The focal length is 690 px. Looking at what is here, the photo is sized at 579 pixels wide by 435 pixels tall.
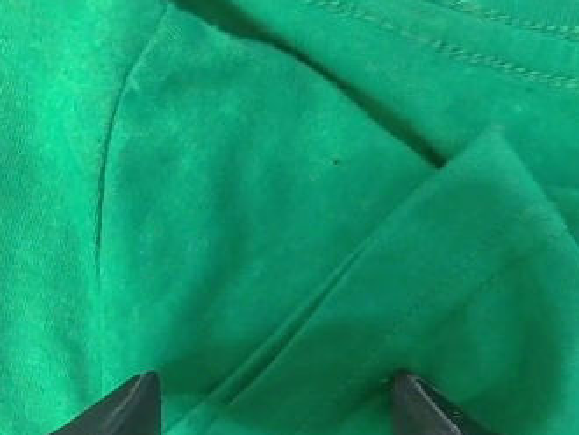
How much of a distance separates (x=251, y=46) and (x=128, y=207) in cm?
4.0

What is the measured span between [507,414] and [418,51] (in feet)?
0.242

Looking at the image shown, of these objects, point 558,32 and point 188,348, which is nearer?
point 558,32

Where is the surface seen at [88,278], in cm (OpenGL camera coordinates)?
(-4.4, -1.3, -15.0)

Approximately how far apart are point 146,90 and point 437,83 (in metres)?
0.054

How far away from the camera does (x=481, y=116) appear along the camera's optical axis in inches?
5.17

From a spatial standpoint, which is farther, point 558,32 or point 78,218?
point 78,218

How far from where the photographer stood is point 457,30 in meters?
0.129

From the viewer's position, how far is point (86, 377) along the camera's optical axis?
155 mm

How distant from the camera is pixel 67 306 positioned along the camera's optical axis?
0.499 ft

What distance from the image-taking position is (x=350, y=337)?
0.462 ft

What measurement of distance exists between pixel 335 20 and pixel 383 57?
0.036ft

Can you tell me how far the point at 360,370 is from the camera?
142 millimetres

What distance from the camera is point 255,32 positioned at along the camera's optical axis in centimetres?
13.6

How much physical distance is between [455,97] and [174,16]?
0.178 feet

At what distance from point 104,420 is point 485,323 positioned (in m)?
0.076

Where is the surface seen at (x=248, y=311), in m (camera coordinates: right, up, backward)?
(-0.009, -0.020, -0.146)

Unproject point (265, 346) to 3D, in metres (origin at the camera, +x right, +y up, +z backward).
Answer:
(-0.005, -0.027, -0.145)

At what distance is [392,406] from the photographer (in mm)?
143

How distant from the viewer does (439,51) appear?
130mm
